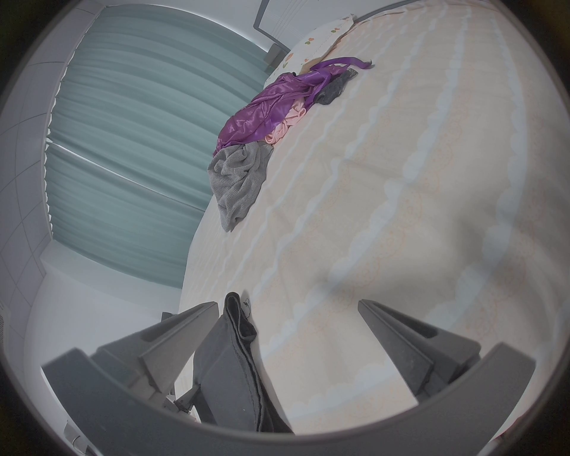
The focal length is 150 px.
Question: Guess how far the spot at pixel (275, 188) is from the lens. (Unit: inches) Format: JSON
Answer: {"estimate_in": 10.5}

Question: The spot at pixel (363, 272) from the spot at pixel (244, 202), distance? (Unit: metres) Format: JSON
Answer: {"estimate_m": 0.269}

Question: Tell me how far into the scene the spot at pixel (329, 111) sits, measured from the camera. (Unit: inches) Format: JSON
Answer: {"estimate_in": 8.6}

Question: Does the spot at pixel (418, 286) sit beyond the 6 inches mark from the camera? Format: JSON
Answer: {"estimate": false}

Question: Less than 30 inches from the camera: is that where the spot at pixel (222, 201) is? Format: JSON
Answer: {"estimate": true}

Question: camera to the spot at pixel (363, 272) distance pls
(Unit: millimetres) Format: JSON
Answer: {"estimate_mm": 104}

